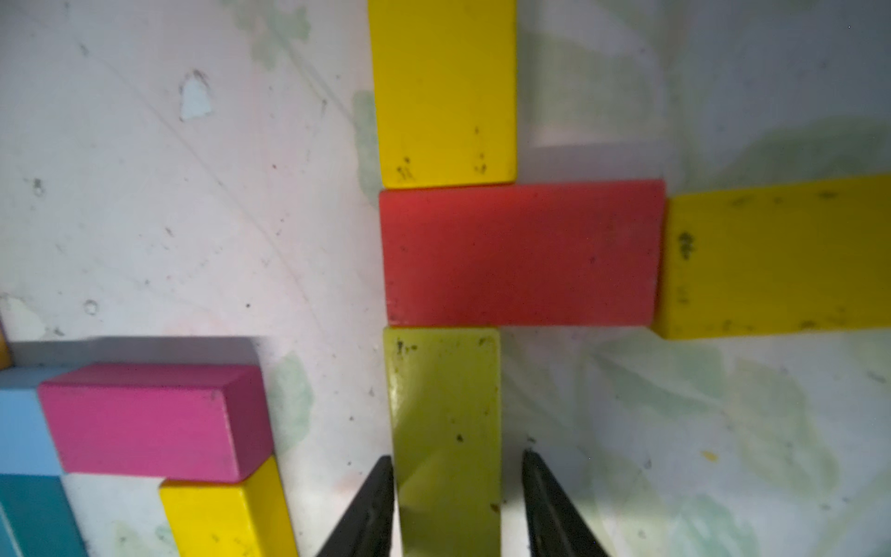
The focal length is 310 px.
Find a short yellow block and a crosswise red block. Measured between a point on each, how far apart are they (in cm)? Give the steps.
Short yellow block: at (227, 519), depth ≈ 9.5 cm
Crosswise red block: at (496, 254), depth ≈ 6.8 cm
Offset across the image ≈ 10.6 cm
Depth offset = 9.5 − 6.8 = 2.7 cm
Distance = √(offset across the image² + depth offset²) = √(10.6² + 2.7²) = 10.9 cm
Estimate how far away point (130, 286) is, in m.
0.098
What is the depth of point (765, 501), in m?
0.089
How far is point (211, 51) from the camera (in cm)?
8.1
